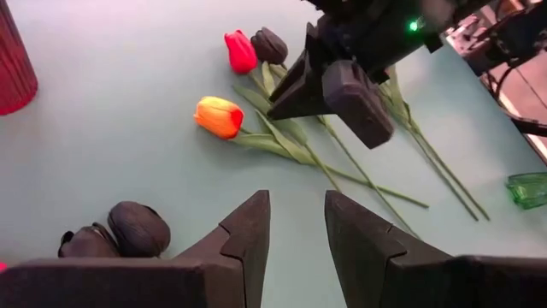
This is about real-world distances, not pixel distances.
Point 373,118 and point 267,72 sit about 0.18 m from each other.
Point 144,18 and point 359,57 sit about 0.23 m from each other.
Point 432,238 and point 253,38 sit about 0.35 m from each other.
